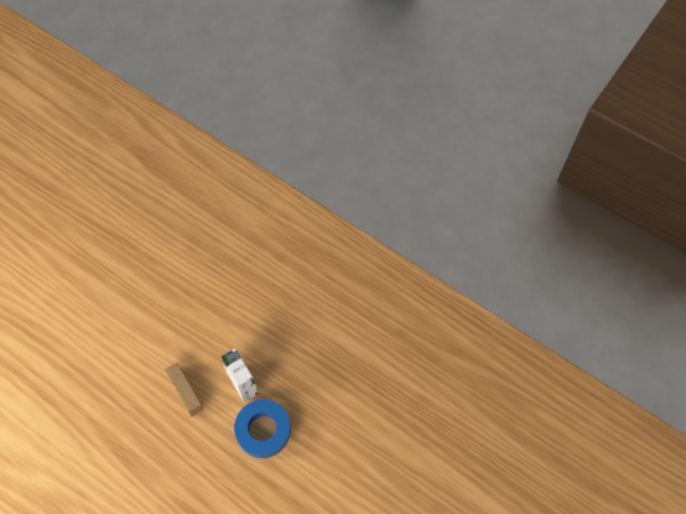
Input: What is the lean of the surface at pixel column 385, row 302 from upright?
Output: 90 deg
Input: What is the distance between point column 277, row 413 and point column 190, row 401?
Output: 10 centimeters
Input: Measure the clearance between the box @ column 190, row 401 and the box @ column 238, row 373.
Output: 4 centimeters
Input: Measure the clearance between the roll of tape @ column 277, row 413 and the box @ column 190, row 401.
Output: 4 centimeters
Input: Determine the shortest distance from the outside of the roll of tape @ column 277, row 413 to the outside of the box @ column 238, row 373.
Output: 1 centimeter
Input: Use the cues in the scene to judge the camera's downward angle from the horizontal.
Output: 64 deg
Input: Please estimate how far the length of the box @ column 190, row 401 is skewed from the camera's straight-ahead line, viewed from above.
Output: 33 deg
